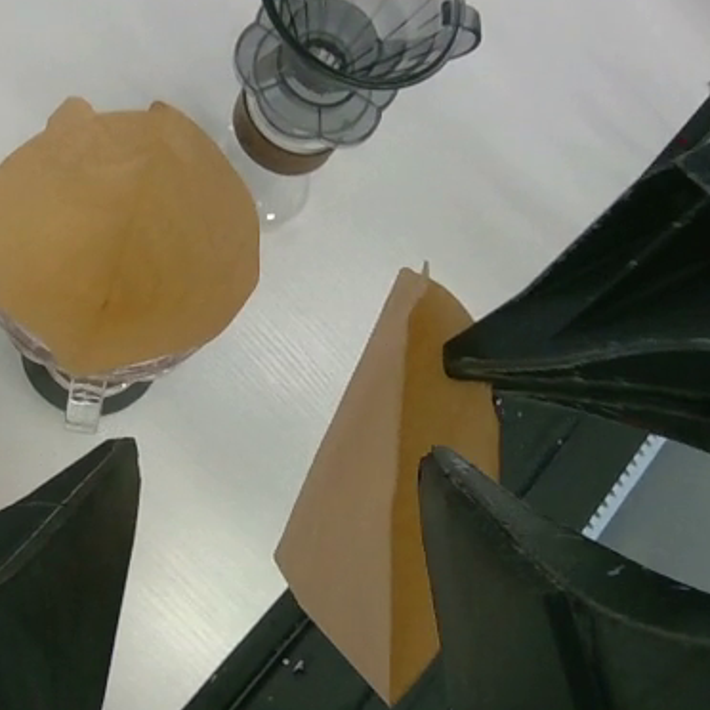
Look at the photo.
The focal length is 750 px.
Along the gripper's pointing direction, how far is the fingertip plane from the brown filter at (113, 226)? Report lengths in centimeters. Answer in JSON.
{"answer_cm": 16.1}
